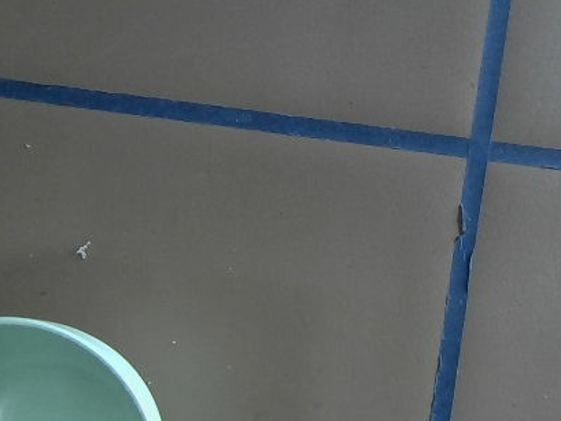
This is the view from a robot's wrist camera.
For this image, determine the depth of pixel [19, 331]. Give it in meters. Just the number. Answer: 0.299
Depth estimate for pixel [405, 98], please. Give it in meters. Just the number. Answer: 0.317
I want to know how far pixel [109, 402] is from the camera. Give it in meters. Just the number. Answer: 0.326
I'd like the distance from the camera to pixel [502, 7]. Give it in meters. Just the number. Answer: 0.311
How far does the camera sit from pixel [375, 332], in meters? Just the number. Answer: 0.318
